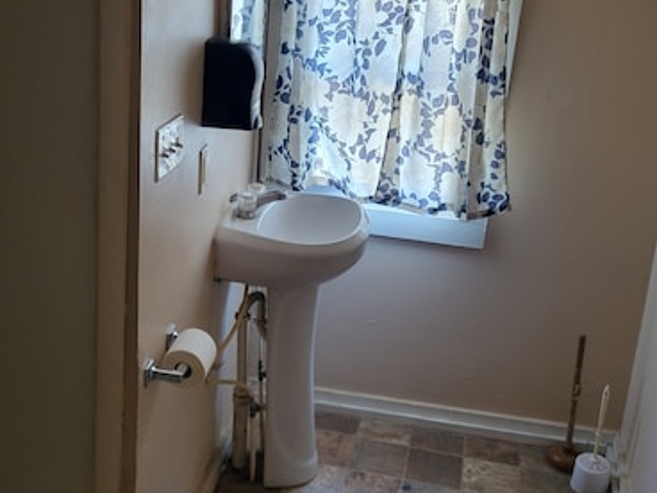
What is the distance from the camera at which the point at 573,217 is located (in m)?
2.86

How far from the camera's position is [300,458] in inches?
109

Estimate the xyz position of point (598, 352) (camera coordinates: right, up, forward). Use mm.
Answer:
(902, -354, 3003)

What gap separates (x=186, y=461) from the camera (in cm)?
244

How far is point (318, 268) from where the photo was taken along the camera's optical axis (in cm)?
242

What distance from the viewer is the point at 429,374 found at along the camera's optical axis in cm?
315

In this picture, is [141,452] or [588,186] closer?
[141,452]

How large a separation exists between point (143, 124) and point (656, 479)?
1.58 meters

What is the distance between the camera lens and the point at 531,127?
279cm

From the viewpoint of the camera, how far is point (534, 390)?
311 cm

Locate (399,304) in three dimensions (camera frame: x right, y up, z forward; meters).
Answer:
(0.24, -0.20, 3.07)

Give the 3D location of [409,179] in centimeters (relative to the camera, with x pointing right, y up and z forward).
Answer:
(26, 22, 287)

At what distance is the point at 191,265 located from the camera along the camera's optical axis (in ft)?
7.34

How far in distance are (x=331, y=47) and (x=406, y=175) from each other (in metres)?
0.48

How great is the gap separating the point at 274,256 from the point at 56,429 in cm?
77

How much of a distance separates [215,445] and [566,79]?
5.20ft

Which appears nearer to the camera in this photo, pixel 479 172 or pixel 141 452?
pixel 141 452

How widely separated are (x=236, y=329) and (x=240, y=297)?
0.98ft

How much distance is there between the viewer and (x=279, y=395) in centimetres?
268

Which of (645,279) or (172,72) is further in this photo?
(645,279)

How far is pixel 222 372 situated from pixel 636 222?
1.40 meters
